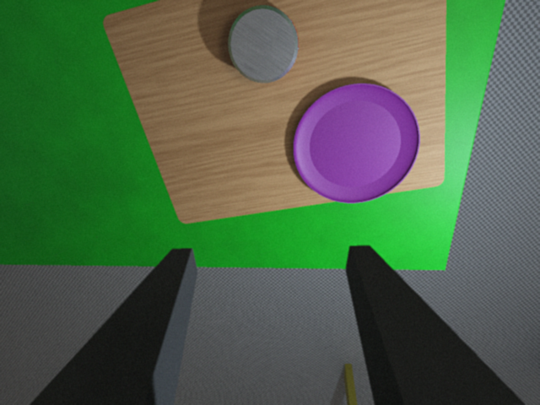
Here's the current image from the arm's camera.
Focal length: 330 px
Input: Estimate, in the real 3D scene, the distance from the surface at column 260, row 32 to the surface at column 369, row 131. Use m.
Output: approx. 0.193 m
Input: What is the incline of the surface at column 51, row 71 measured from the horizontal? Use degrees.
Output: approx. 0 degrees
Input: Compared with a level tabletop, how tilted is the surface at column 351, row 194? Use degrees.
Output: approx. 19 degrees
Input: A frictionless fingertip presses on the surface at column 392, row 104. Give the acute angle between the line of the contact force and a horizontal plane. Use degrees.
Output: approx. 72 degrees
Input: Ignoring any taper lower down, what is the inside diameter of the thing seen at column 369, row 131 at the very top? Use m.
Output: approx. 0.169 m
